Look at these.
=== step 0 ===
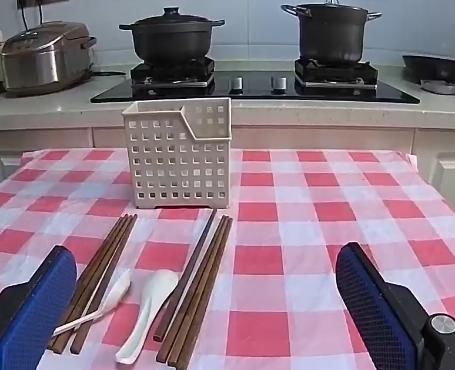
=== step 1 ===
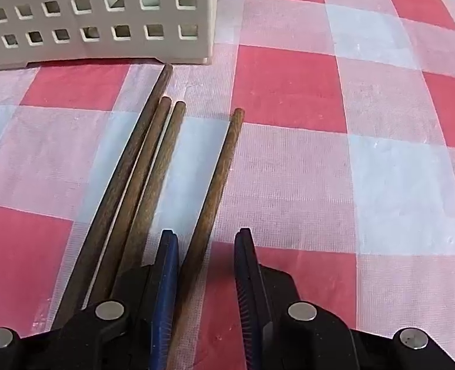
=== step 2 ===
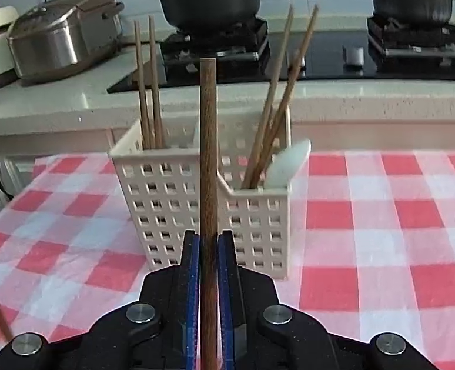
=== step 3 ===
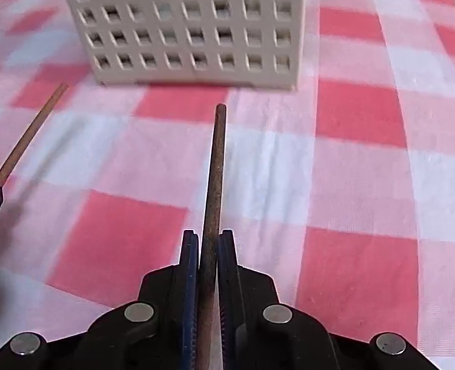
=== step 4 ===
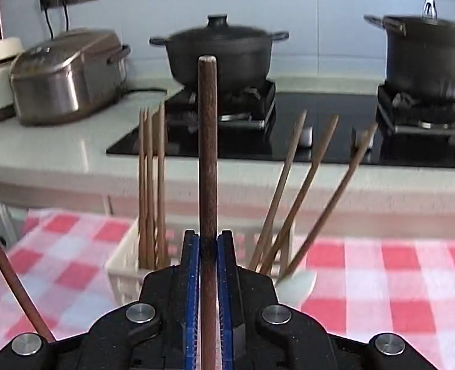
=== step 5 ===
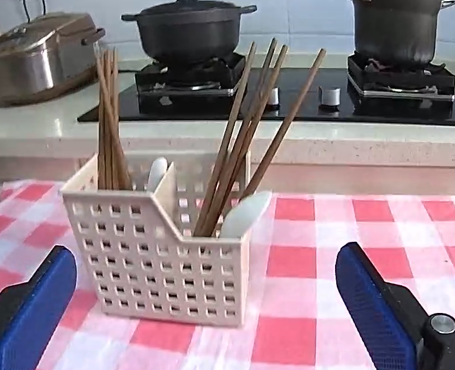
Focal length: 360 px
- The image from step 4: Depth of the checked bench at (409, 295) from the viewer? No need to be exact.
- 41 centimetres.
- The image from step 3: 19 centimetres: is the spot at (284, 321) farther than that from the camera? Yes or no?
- No.
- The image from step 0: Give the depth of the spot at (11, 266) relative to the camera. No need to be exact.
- 39 centimetres.
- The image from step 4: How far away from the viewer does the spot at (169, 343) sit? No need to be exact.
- 7 centimetres.
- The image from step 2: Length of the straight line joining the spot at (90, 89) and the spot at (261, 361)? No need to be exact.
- 72 centimetres.
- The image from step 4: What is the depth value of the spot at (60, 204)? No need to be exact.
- 64 centimetres.
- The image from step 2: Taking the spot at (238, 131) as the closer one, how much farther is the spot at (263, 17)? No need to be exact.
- 65 centimetres.
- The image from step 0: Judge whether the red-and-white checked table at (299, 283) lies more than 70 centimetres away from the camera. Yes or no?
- No.
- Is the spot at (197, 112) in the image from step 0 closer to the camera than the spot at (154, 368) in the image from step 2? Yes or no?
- No.
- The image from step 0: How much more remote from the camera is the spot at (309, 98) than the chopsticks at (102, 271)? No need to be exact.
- 40 centimetres.
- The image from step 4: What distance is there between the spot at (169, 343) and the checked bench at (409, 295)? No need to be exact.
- 43 centimetres.
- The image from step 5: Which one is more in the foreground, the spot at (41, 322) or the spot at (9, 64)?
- The spot at (41, 322).
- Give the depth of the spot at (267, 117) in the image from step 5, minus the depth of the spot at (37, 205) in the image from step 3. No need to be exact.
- 38 centimetres.
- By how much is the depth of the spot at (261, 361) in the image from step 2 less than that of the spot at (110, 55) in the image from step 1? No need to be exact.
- 10 centimetres.
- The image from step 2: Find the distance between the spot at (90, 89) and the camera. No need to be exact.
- 69 centimetres.
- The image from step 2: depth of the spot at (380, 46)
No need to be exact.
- 66 centimetres.
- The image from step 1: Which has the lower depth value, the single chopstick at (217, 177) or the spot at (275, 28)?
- The single chopstick at (217, 177).
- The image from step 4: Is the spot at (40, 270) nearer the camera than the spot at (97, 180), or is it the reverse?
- The spot at (40, 270).
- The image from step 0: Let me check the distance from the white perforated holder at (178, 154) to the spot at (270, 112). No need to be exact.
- 30 centimetres.
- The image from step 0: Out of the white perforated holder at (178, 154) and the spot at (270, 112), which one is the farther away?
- The spot at (270, 112).
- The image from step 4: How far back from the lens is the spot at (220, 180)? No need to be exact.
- 52 centimetres.
